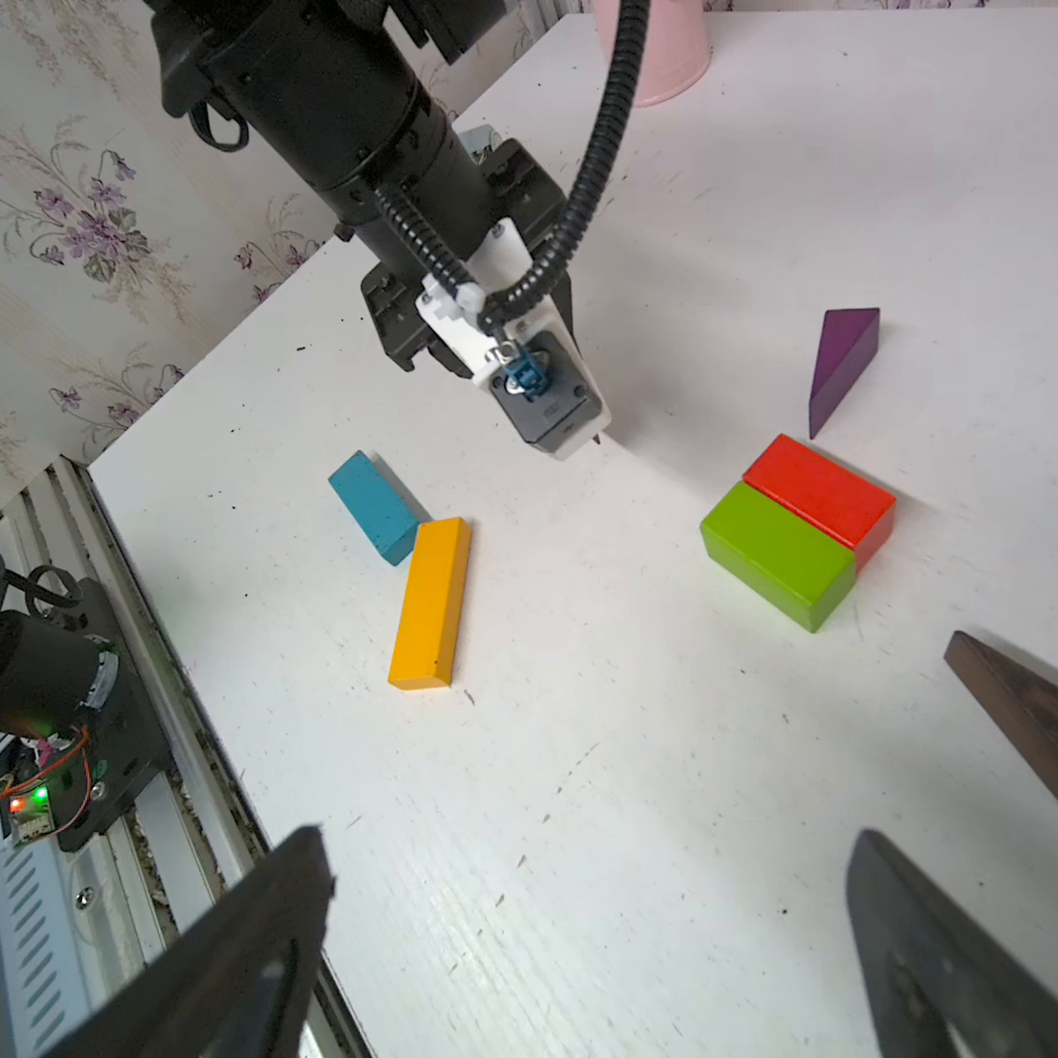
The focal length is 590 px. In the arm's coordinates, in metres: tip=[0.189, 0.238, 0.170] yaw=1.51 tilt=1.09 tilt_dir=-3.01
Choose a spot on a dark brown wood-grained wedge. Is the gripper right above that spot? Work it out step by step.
Dark brown wood-grained wedge: at (1047, 722)
Going straight down, the gripper lands at: (722, 920)
Error right in the image ≈ 0.116 m
Error up in the image ≈ 0.049 m
Image right, in the arm's axes = (cos(yaw), sin(yaw)) = (cos(1.51), sin(1.51)) = (0.061, 0.998)
Image up, in the arm's axes = (-sin(yaw), cos(yaw)) = (-0.998, 0.061)
Move = error right × image right + error up × image up = 0.116 × (0.061, 0.998) + 0.049 × (-0.998, 0.061) = (-0.042, 0.119) m
New position = tip + move = (0.189, 0.238) + (-0.042, 0.119) = (0.147, 0.357) m
Length of the move = √((-0.042)² + 0.119²) = 0.126 m
Lined up (within 0.02 m)? 0.126 ≥ 0.02, so no
